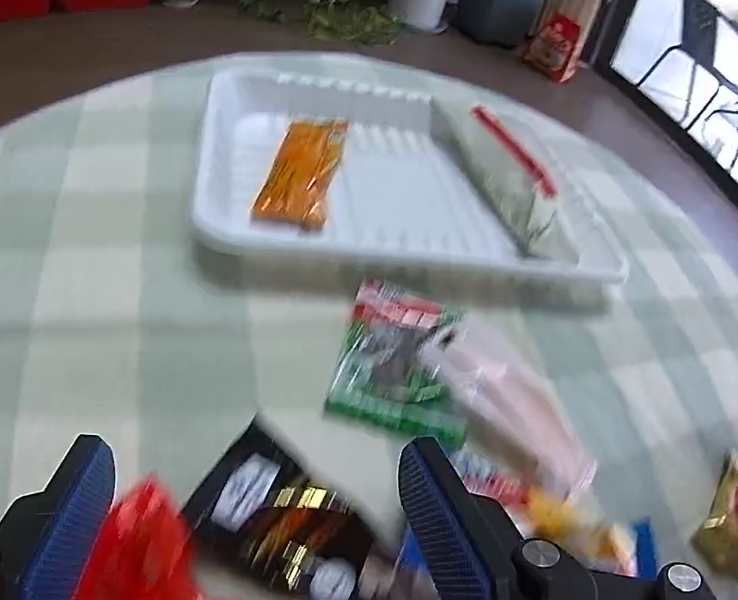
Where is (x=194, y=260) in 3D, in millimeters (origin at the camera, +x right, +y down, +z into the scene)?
(-88, -21, 259)

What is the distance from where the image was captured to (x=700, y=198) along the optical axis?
1.79m

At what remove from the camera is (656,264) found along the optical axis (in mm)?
389

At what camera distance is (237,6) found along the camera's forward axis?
1786 mm

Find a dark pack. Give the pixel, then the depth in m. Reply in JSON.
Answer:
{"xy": [298, 525], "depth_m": 0.165}

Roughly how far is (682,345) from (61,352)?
381 mm

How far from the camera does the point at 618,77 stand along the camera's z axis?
2348mm

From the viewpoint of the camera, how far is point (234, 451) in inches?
6.83

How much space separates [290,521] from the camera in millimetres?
165

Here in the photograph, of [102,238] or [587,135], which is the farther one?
[587,135]

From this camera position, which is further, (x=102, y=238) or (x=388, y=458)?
(x=102, y=238)

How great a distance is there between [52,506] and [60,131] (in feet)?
1.03

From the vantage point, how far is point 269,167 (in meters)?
0.33

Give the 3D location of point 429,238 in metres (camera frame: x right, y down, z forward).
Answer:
(0.037, -0.036, 0.316)

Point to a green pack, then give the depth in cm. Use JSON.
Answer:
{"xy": [388, 362], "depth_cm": 24.1}

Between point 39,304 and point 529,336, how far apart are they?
10.00 inches

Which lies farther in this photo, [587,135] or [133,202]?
[587,135]

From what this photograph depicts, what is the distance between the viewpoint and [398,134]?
396 millimetres

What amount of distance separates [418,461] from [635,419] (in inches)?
8.71
